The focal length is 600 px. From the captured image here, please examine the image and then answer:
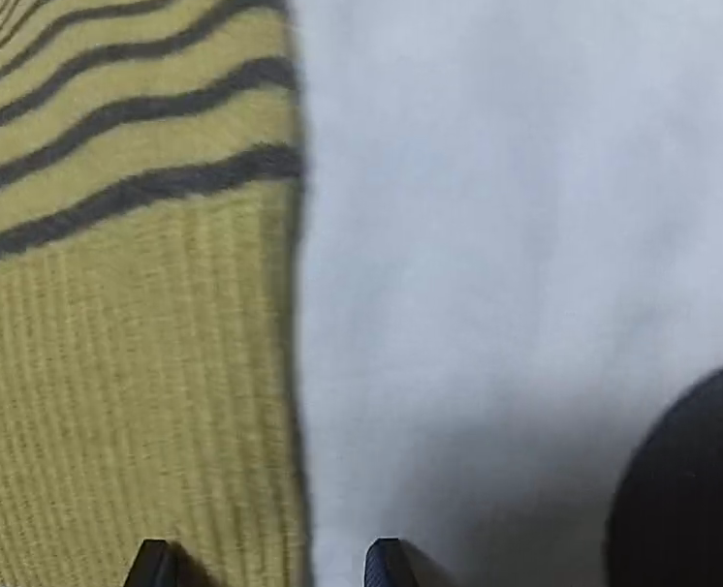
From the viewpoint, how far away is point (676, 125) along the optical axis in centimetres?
9.2

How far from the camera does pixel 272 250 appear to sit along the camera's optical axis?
0.098 metres

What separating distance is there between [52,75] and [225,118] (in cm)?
5.9

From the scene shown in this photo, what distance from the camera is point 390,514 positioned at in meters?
0.097

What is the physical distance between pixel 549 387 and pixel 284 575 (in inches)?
2.26

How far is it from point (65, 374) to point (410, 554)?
74mm

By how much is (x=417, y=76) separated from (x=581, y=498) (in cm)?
7.7

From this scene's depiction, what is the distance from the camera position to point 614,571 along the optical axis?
8.9cm

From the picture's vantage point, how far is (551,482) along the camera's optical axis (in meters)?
0.092

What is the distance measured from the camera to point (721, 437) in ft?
0.278

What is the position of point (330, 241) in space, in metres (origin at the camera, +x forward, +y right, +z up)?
(0.101, -0.005, 0.009)

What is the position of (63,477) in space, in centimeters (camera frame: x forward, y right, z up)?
(10.7, -6.1, -3.7)

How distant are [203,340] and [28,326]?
41mm

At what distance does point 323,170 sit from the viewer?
102mm

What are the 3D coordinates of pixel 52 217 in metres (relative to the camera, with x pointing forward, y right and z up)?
(0.109, -0.061, 0.018)

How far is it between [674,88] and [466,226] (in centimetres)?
4.9

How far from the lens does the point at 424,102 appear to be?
3.99 inches

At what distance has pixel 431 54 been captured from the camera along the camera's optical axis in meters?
0.103
